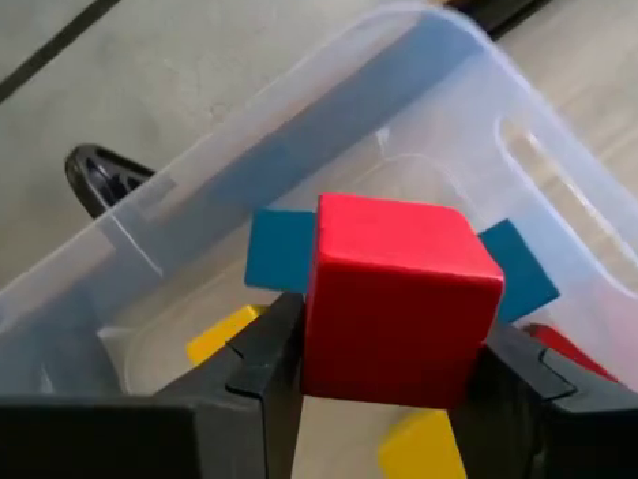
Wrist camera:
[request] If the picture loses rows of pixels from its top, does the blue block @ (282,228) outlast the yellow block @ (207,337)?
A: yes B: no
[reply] B
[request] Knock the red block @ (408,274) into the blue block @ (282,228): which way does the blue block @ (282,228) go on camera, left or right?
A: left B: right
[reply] A
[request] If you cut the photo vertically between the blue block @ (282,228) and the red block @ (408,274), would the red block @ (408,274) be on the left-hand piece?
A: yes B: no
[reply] B
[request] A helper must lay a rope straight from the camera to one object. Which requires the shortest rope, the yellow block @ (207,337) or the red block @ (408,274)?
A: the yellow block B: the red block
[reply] B
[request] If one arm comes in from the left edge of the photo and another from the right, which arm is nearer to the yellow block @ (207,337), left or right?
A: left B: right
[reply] A
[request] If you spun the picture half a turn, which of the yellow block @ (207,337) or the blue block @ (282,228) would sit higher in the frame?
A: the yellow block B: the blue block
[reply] A
